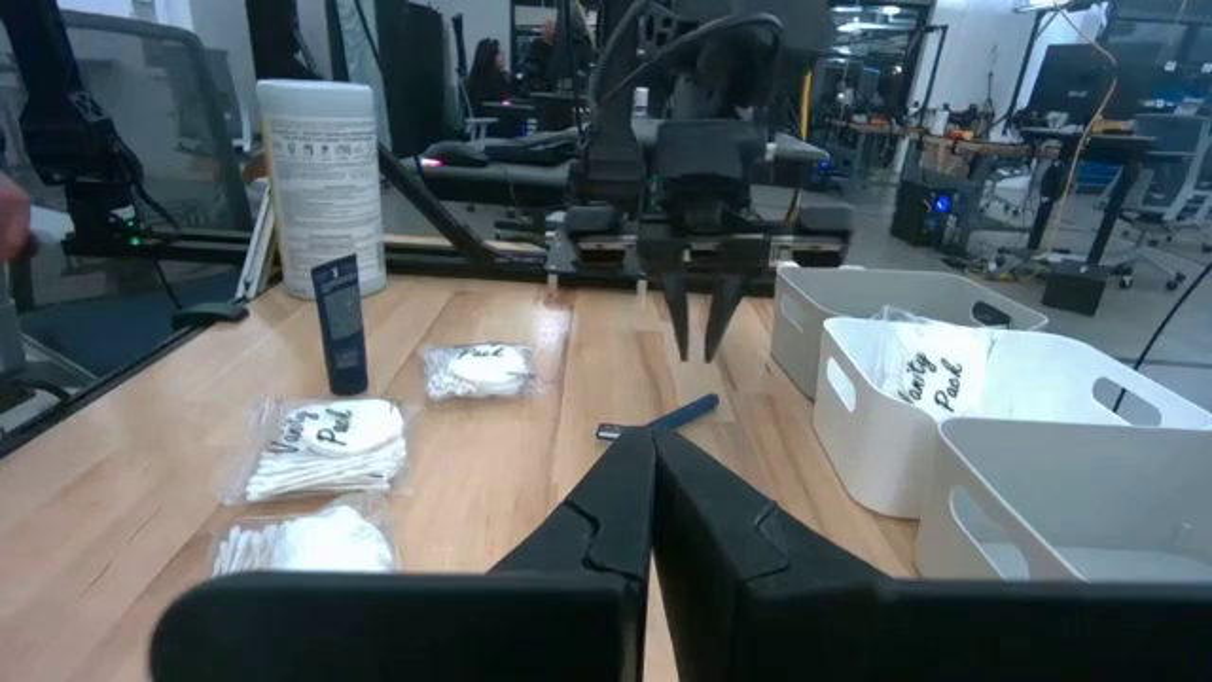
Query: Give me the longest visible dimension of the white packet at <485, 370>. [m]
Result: around 0.084 metres
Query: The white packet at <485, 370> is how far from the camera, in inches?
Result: Close to 18.5 inches.
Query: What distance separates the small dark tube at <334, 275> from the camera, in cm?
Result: The depth is 43.2 centimetres.
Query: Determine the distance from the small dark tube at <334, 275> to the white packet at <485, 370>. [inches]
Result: roughly 5.0 inches
